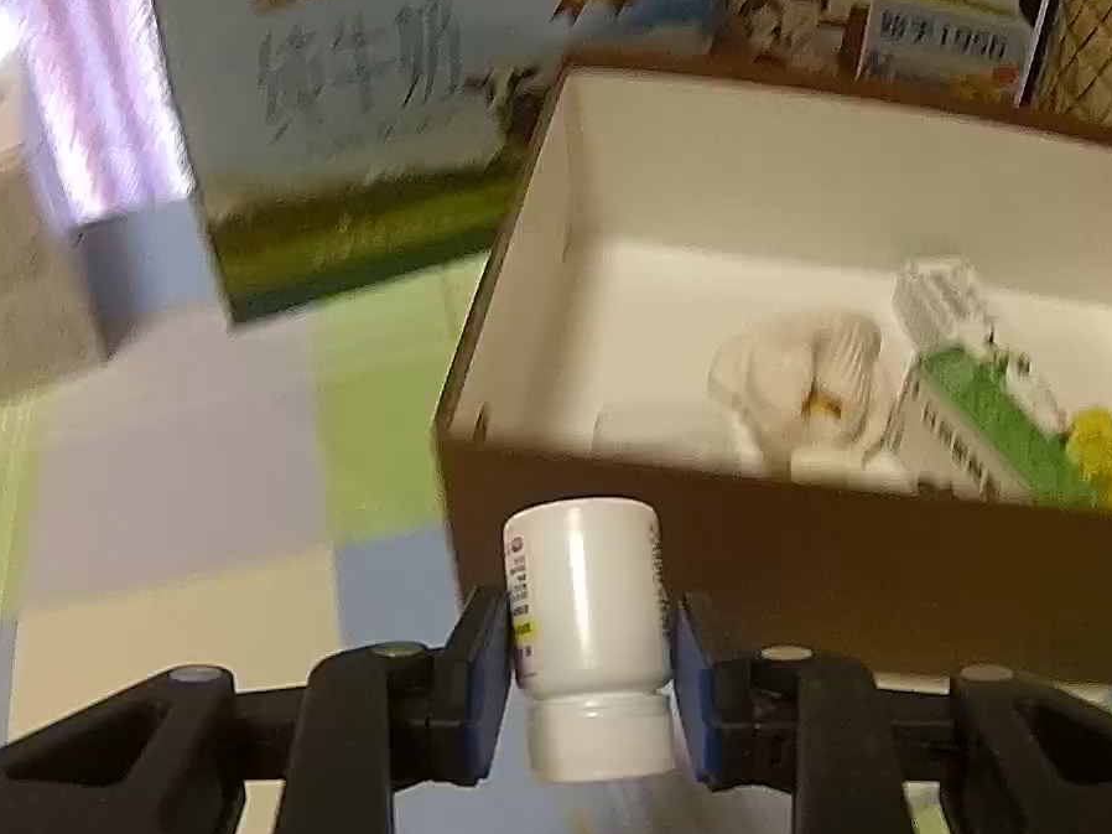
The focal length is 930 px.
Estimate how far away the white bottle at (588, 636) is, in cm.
14.9
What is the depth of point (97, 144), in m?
1.256
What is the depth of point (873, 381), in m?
0.413
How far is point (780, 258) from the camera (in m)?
0.492
